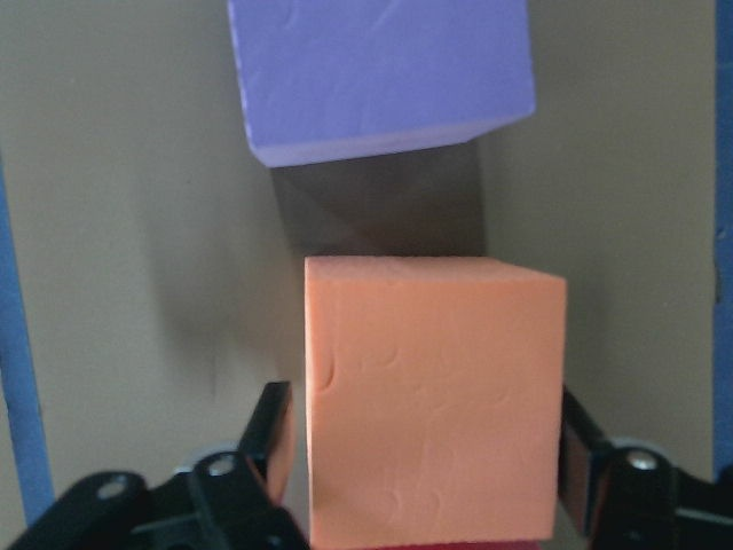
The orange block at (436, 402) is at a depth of 11.9 centimetres.
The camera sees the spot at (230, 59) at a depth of 16.4 centimetres.
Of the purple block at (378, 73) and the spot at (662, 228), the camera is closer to the purple block at (378, 73).
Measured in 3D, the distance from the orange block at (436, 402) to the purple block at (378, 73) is 7.1 centimetres.
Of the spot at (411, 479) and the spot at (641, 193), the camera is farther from the spot at (641, 193).
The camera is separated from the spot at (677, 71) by 18.1 centimetres.
